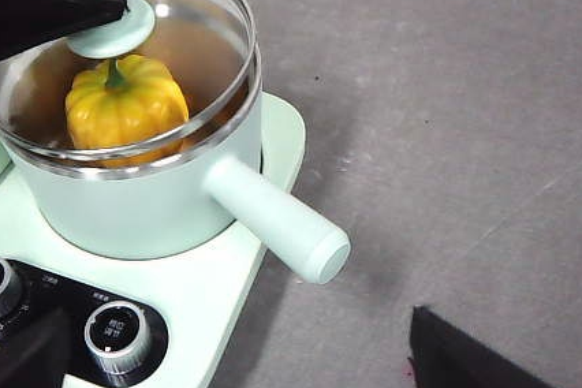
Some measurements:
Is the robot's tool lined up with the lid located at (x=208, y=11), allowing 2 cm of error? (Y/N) N.
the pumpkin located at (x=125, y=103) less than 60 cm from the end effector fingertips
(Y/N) Y.
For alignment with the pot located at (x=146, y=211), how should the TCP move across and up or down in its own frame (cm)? Left: 5.0 cm, then down: 6.4 cm.
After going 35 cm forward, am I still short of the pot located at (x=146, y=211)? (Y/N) N.
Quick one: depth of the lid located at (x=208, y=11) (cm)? Roughly 38.0 cm.
